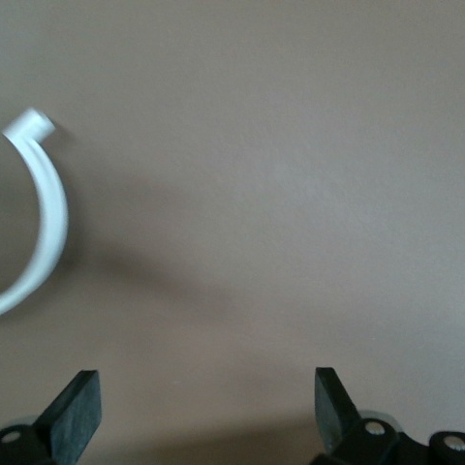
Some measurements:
the white curved hook @ (42,222) horizontal side vs hand = left
axial distance tip to the white curved hook @ (42,222) = 11.6 cm
the white curved hook @ (42,222) up/down from approach axis (gripper frame) = up 6.3 cm
